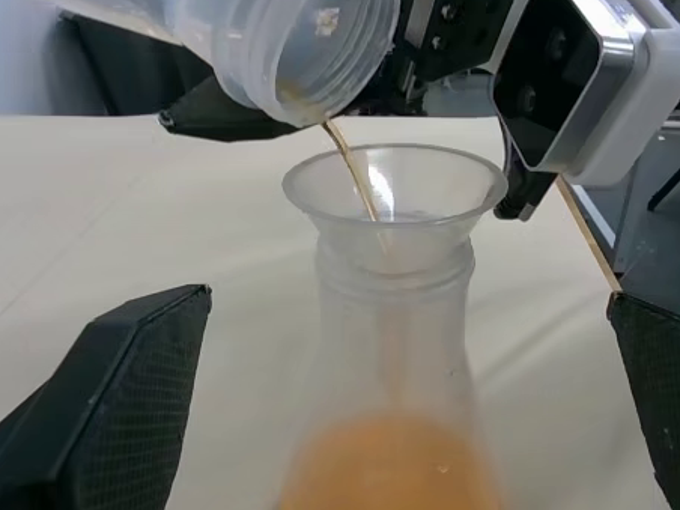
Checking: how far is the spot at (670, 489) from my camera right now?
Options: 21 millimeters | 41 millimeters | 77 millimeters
77 millimeters
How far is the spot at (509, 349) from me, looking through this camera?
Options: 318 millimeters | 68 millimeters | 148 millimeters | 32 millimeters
318 millimeters
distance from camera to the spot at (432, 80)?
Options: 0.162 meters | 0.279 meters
0.162 meters
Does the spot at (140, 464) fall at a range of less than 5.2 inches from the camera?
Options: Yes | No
Yes
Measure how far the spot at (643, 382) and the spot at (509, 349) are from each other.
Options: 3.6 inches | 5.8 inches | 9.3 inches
9.3 inches
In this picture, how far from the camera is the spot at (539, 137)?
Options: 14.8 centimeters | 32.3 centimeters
14.8 centimeters
